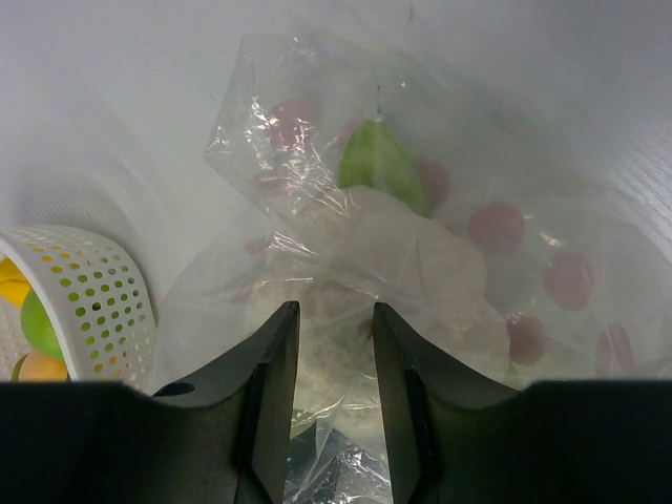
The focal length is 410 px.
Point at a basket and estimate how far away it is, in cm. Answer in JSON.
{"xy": [89, 286], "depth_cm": 30.3}
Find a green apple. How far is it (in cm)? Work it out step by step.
Position in the image: (36, 324)
Edges: (24, 300), (50, 356)
Size in pixels = √((50 − 24)² + (356 − 300)²) = 62 px
True size ≈ 4.8 cm
Distance from the camera = focal length × true size ÷ size in pixels = 410 × 4.8 ÷ 62 = 31.7 cm
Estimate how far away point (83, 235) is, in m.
0.344
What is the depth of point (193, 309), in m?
0.332
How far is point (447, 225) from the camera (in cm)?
20.2
